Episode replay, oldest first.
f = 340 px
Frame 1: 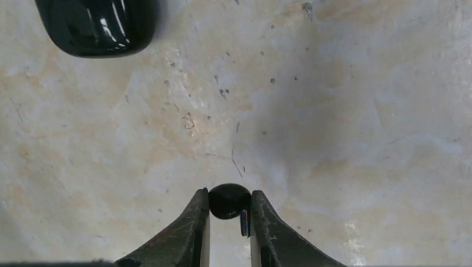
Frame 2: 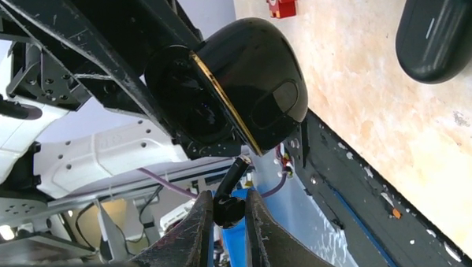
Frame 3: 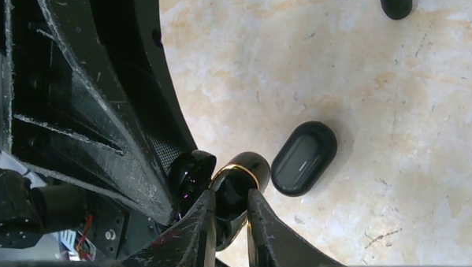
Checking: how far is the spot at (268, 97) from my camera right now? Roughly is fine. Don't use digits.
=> Three hundred fourteen millimetres
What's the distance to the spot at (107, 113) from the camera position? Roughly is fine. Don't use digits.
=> One hundred thirty-six millimetres
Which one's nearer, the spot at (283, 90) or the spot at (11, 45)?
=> The spot at (11, 45)
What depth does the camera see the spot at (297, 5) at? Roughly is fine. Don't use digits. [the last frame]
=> Two hundred ninety-nine millimetres
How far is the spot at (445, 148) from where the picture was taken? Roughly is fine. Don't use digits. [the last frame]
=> Two hundred twenty-nine millimetres
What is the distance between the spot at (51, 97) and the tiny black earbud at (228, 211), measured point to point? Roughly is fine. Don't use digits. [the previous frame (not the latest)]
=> Two hundred forty-four millimetres
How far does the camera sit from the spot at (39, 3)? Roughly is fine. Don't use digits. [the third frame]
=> One hundred twenty-eight millimetres
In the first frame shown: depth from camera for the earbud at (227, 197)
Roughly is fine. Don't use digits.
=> One hundred forty-one millimetres
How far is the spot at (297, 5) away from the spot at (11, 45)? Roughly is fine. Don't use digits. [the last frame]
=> Two hundred thirty-two millimetres
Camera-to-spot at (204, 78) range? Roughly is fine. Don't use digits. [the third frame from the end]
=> One hundred fifty-nine millimetres
